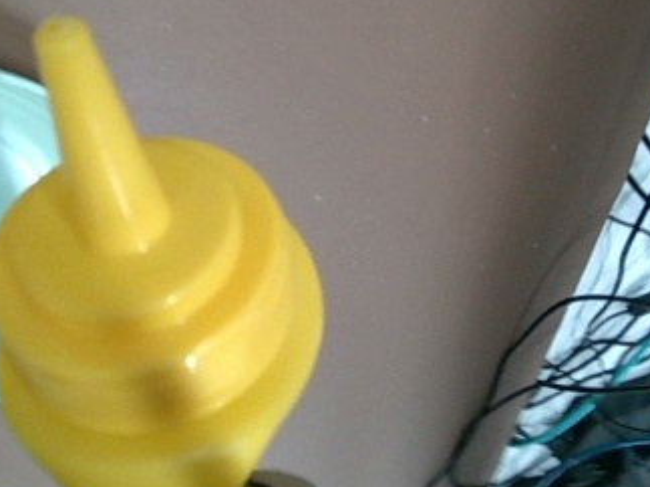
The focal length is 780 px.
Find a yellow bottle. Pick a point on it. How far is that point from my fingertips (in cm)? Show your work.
Where the fingertips would meet: pixel (210, 439), depth ≈ 16.4 cm
Yellow bottle: pixel (151, 288), depth ≈ 9.0 cm
Ahead = object depth - fingertip depth = 9.0 - 16.4 = -7.4 cm
Right of the fingertips ≈ -0.2 cm
Down from the fingertips ≈ -4.5 cm
Total distance = √(ahead² + right² + down²) = √((-7.4)² + (-0.2)² + (-4.5)²) = 8.7 cm
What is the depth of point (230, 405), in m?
0.095
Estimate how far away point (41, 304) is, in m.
0.090
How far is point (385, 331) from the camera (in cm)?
54.5
